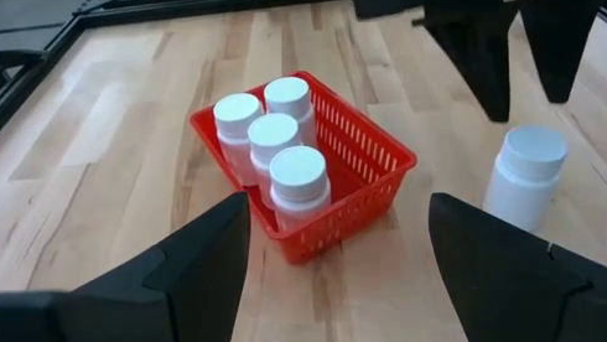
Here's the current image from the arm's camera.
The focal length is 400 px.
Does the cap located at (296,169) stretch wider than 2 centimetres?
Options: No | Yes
Yes
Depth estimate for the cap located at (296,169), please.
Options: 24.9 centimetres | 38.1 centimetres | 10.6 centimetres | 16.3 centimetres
24.9 centimetres
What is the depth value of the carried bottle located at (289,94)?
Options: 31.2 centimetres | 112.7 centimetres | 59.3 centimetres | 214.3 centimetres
31.2 centimetres
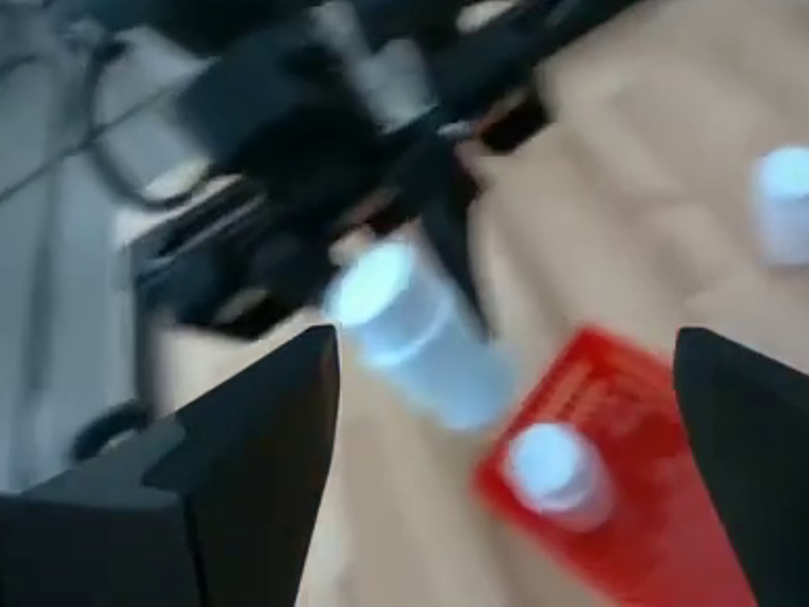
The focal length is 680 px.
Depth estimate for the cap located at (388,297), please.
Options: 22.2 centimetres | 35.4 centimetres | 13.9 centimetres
22.2 centimetres
